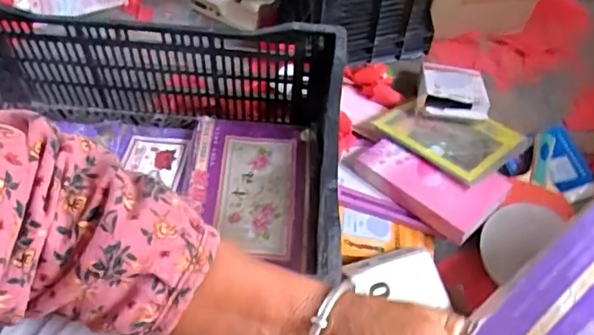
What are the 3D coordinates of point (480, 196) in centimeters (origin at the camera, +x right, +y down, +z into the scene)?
(28.2, 4.4, 84.3)

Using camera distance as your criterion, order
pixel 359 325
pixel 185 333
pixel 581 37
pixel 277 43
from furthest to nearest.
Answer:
pixel 581 37 → pixel 277 43 → pixel 185 333 → pixel 359 325

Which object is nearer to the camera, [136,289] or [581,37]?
[136,289]

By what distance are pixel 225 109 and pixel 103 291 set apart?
0.692 metres

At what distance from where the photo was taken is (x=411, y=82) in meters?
1.122

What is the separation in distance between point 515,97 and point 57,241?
1012mm

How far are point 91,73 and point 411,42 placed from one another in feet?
2.002

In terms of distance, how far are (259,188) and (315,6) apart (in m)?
0.406

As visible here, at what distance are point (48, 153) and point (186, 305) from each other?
0.354 ft

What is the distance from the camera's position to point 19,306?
0.932 feet

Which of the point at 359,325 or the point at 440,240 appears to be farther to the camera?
the point at 440,240

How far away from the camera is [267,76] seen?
2.939 ft

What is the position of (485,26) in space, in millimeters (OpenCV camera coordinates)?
(388, -289, 1130)

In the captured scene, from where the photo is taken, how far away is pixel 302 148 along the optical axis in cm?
90.4

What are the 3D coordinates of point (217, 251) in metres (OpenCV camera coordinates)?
(-0.044, 0.047, 0.304)

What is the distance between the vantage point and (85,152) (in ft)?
1.043

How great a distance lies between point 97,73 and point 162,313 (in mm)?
687

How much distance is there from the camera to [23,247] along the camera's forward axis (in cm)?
27.2

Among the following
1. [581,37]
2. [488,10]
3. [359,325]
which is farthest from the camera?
[581,37]

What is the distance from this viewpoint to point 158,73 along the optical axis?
885 millimetres

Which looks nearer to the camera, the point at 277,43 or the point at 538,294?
the point at 538,294

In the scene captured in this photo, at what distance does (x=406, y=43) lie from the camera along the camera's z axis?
1.101 meters

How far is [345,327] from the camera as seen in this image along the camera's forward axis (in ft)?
0.905
